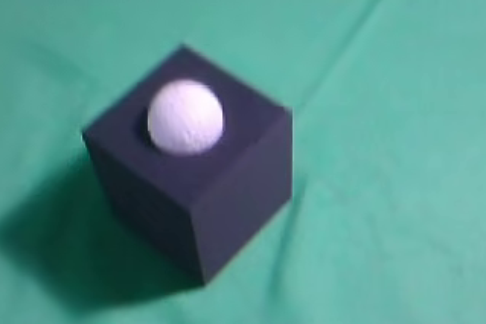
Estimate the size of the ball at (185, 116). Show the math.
Real size ≈ 4.0 cm
Edges: (185, 79), (185, 155)
Size in the image = 155 − 79 = 76 px
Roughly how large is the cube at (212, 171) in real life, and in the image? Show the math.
Real size ≈ 11.4 cm
Edges: (130, 91), (265, 223)
Size in the image = √((265 − 130)² + (223 − 91)²) = 189 px
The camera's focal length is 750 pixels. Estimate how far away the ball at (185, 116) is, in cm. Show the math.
Depth = focal length × real size ÷ size in the image = 750 × 4.0 ÷ 76 = 39.5 cm
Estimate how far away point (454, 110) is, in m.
0.503
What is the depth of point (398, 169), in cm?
48.1
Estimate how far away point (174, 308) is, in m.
0.440
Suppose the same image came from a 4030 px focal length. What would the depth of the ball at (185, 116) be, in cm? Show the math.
Depth = focal length × real size ÷ size in the image = 4030 × 4.0 ÷ 76 = 212.1 cm
